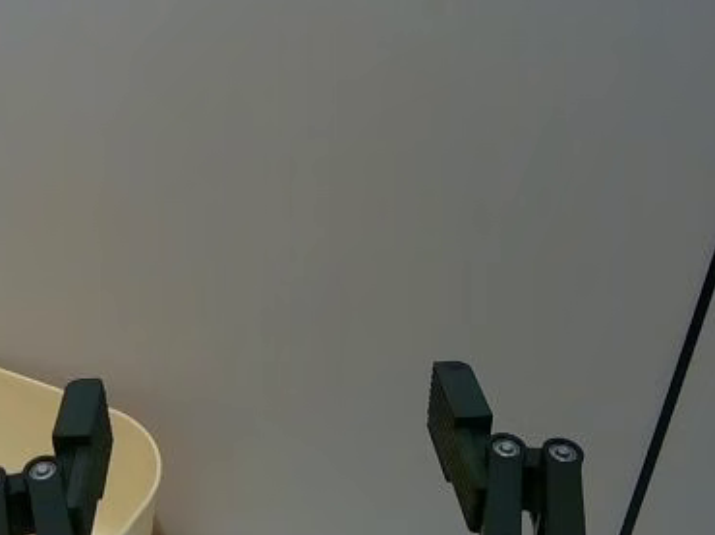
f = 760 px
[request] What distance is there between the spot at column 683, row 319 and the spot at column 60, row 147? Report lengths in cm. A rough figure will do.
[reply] The distance is about 29cm.
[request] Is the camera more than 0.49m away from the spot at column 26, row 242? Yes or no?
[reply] No.
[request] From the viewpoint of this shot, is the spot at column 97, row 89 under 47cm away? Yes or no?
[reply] Yes.
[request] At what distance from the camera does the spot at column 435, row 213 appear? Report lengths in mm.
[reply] Depth: 330mm.
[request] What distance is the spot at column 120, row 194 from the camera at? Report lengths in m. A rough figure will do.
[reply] It's about 0.35m away.
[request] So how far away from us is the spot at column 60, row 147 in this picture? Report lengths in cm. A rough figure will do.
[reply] Estimated at 35cm.
